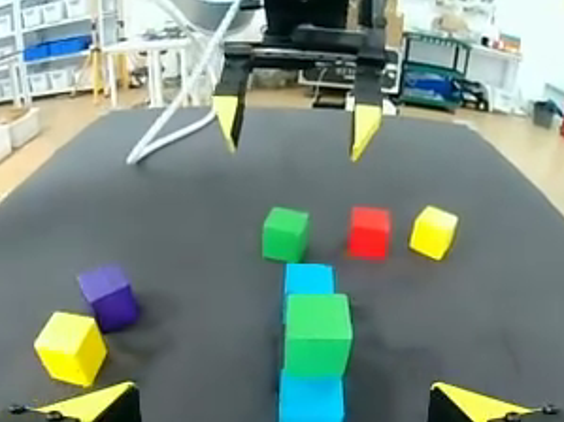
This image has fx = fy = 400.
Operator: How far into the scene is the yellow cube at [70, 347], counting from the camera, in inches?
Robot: About 7.4 in.
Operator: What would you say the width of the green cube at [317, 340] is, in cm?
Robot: About 2.9 cm.
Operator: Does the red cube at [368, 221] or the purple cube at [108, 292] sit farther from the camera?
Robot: The red cube.
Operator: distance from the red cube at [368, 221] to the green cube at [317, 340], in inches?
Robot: About 6.4 in.
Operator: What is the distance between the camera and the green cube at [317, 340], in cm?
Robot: About 17.4 cm.
